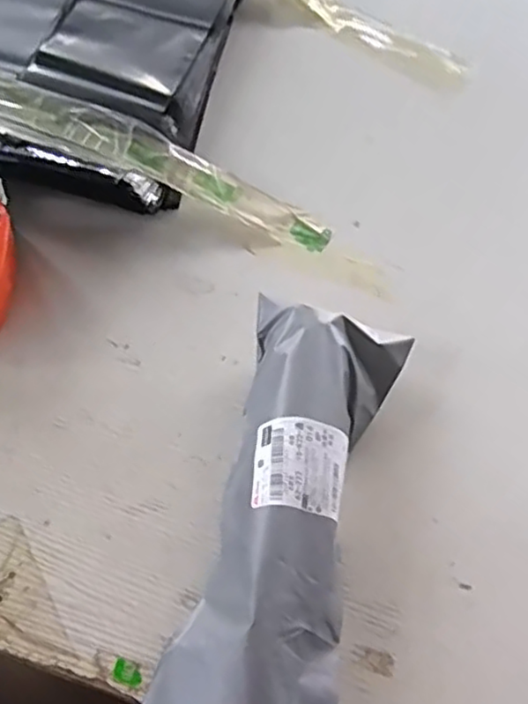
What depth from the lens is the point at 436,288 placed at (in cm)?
69.3

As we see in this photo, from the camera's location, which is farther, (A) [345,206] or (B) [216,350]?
(A) [345,206]

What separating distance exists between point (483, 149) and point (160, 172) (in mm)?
347

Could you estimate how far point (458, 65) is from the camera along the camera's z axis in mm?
871

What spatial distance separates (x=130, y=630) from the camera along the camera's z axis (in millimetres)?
481

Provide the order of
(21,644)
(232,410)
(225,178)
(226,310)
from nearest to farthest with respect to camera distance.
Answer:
(21,644) → (232,410) → (226,310) → (225,178)

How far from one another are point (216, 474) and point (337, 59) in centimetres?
53.0

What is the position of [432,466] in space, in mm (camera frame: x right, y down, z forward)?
(143, 103, 584)

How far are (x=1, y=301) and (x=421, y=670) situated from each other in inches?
18.24

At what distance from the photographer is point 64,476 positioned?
542mm

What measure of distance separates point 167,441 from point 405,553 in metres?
0.219

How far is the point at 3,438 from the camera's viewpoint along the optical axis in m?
0.554

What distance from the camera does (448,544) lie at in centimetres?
55.0

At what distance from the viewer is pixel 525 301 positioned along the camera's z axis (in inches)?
27.12

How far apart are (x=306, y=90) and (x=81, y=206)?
302 mm

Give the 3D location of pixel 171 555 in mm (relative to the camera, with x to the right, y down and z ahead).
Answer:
(-75, 165, 517)

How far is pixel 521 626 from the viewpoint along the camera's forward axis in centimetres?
52.6

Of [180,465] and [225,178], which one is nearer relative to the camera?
[180,465]

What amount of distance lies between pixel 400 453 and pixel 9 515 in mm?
333

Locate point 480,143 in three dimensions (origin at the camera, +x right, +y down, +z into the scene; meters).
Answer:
(0.227, -0.211, 0.798)

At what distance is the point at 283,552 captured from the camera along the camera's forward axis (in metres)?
0.463

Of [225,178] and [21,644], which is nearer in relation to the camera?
[21,644]

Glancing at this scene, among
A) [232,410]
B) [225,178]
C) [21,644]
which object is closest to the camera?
[21,644]
